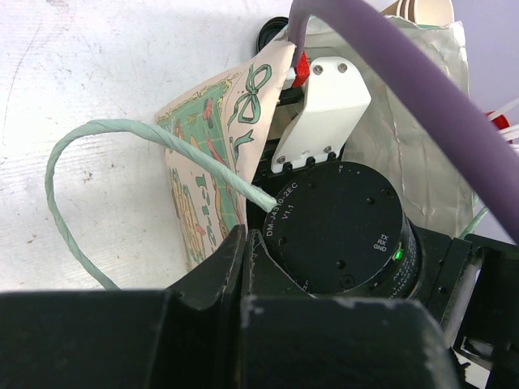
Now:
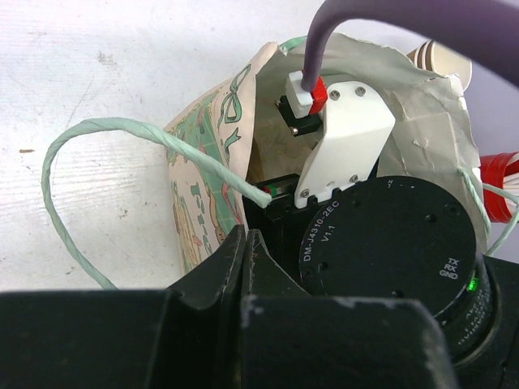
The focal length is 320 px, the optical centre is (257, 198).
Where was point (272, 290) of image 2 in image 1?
on the gripper
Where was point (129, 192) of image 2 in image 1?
[93, 153]
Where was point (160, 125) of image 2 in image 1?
[124, 79]
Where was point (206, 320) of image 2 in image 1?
on the gripper
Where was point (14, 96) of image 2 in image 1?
out of view
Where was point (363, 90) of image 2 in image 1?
moved
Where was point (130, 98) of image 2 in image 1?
[88, 47]
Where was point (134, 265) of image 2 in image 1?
[103, 231]
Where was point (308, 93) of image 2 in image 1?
moved
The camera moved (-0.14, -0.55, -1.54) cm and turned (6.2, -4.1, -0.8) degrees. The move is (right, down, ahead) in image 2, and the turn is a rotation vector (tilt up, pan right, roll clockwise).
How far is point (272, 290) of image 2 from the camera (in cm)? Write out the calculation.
Same point in image 1: it moves with the camera, so can't triangulate
Depth by eye ≈ 7.7 cm
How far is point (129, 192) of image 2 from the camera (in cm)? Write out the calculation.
Same point in image 1: (93, 153)
Lens distortion: small
Corrected for the turn = (93, 153) rotated by (-6.2, 4.1, 0.8) degrees = (123, 187)
Shift in x = 123 − 129 = -6 px, too small to triangulate
Depth by eye ≈ 36.0 cm
